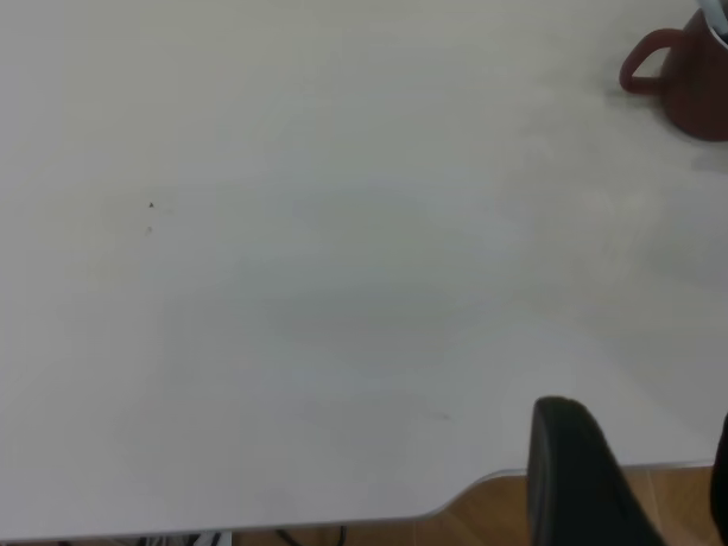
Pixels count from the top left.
From this vantage point, how far off is the cup (millimeters)?
517 millimetres
Determine whether the spot at column 77, row 421 is located at a distance greater than 840 millimetres from the camera.
No
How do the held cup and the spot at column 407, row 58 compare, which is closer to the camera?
I can't spot any held cup.
From where this photo was taken, how far away is the spot at column 241, row 293 (millimeters)?
520 millimetres
